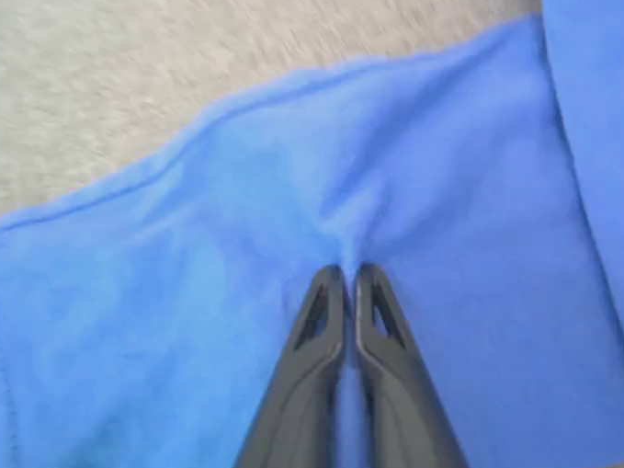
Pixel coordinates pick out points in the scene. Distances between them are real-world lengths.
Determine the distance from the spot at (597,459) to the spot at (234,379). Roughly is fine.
Around 8 cm.

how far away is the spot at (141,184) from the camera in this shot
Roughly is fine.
Around 12 cm.

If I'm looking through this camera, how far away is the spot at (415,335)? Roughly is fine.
Around 10 cm.

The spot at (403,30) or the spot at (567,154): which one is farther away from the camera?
The spot at (403,30).

